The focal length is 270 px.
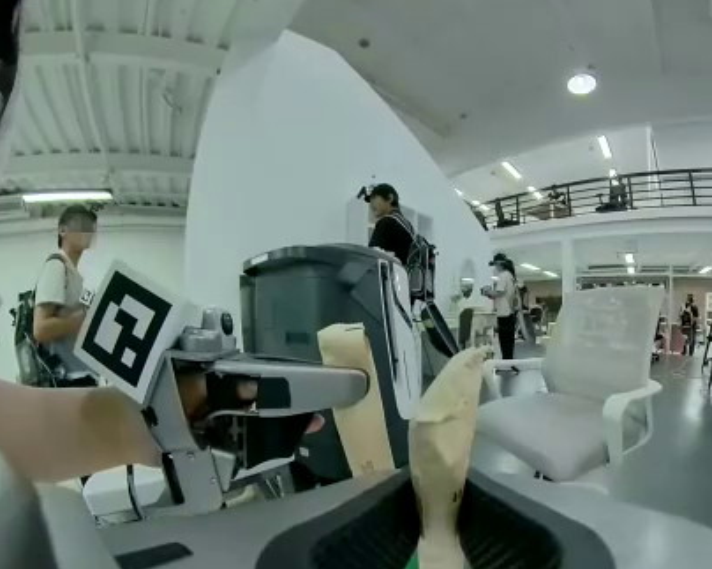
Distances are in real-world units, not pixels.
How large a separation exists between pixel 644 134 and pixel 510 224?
3.756 m

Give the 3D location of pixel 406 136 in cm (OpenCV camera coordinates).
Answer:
(53.2, -186.0, 318.9)

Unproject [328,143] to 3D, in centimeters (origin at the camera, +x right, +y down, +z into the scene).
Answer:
(-29.9, -131.5, 250.8)

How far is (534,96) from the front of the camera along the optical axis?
4052mm

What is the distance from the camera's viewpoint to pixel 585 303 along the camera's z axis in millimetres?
784

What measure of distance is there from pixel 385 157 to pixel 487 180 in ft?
17.051

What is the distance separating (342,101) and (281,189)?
1323mm

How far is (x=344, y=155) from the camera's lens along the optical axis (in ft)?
8.593

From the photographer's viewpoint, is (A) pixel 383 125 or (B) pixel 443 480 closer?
(B) pixel 443 480

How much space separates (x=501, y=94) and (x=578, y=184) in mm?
2419

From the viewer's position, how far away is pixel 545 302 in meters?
5.695

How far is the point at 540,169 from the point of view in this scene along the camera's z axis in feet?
18.920

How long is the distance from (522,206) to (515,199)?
239mm

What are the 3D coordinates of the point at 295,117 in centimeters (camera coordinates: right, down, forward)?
(-57.9, -143.9, 227.2)

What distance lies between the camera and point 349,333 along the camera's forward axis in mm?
197

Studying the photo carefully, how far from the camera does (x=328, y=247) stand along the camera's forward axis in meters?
1.022

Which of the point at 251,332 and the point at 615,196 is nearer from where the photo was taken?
the point at 251,332

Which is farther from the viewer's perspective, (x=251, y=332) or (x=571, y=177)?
(x=571, y=177)

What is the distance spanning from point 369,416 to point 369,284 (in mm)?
895

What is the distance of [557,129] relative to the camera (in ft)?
14.358

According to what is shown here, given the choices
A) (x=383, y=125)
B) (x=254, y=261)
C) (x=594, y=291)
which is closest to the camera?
(x=594, y=291)

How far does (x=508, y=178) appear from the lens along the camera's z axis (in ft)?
21.023

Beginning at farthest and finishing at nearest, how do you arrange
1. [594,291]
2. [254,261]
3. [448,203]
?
[448,203] > [254,261] > [594,291]
